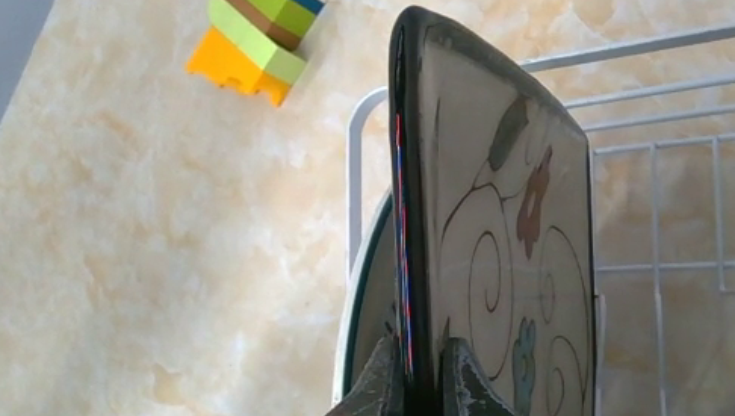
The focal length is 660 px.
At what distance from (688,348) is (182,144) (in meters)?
0.393

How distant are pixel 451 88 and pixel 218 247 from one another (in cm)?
38.4

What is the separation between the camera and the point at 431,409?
112mm

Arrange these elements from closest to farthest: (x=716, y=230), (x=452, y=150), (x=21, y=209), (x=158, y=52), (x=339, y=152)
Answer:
(x=452, y=150)
(x=716, y=230)
(x=339, y=152)
(x=158, y=52)
(x=21, y=209)

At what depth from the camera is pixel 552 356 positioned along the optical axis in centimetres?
19.5

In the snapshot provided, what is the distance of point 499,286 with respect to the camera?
0.158 m

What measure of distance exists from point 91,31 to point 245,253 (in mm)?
271

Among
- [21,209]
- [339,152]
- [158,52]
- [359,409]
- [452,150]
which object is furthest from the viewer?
[21,209]

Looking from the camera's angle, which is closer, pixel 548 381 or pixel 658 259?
pixel 548 381

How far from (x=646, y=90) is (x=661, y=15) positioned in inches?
1.86

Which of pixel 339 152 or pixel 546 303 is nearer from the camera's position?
pixel 546 303

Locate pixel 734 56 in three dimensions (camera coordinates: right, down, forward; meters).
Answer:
(0.188, -0.078, 0.321)

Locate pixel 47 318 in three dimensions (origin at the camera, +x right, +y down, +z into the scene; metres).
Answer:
(-0.273, 0.096, 0.592)

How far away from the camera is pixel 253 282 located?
473mm

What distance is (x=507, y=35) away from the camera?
392mm

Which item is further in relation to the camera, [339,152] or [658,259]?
[339,152]

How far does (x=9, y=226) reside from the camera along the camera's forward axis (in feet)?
2.094

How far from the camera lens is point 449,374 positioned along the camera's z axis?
114mm

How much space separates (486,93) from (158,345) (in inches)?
16.89

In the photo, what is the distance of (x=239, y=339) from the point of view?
0.473 meters

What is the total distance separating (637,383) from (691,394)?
0.027 meters

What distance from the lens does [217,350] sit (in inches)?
18.99

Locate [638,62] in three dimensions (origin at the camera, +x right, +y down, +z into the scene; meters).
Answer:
(0.148, -0.079, 0.347)
